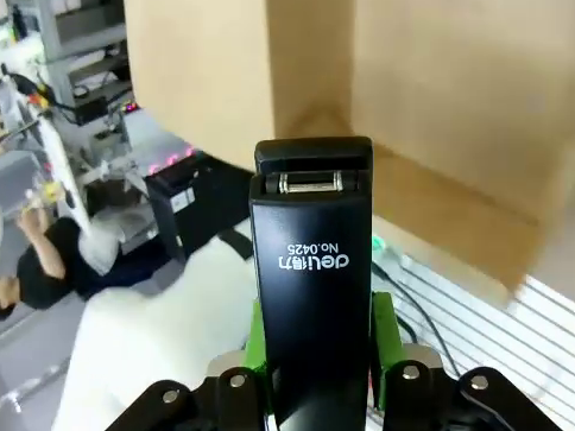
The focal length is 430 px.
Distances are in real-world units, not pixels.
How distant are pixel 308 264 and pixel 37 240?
2518 mm

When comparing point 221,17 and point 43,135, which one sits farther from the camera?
point 43,135

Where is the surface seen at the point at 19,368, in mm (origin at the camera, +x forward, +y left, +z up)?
(2910, 2199, -1246)

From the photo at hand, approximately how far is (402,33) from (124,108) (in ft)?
6.300

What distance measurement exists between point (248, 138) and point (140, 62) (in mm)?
157

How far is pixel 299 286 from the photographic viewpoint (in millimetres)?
101

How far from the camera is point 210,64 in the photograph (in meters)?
0.299

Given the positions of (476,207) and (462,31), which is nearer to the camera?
(462,31)

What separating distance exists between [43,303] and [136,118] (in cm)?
124.9

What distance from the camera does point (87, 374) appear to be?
16.04 inches

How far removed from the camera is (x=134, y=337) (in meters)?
0.392

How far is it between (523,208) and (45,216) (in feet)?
8.214

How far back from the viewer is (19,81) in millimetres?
1751

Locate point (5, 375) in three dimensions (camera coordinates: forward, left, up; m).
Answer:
(2.839, 2.317, -1.304)

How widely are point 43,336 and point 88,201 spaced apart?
1.782 meters

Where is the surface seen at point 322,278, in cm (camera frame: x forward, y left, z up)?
(10.0, -0.8, -1.5)

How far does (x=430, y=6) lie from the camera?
0.244 m

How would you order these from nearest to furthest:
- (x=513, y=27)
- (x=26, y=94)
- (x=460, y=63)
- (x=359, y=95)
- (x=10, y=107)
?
1. (x=513, y=27)
2. (x=460, y=63)
3. (x=359, y=95)
4. (x=26, y=94)
5. (x=10, y=107)

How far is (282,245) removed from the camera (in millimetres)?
99

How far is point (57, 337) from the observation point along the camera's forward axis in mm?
3195

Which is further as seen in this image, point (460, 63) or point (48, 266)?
point (48, 266)

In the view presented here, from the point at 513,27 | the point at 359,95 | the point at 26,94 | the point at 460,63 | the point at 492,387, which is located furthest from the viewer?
the point at 26,94

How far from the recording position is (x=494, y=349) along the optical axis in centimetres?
52.7
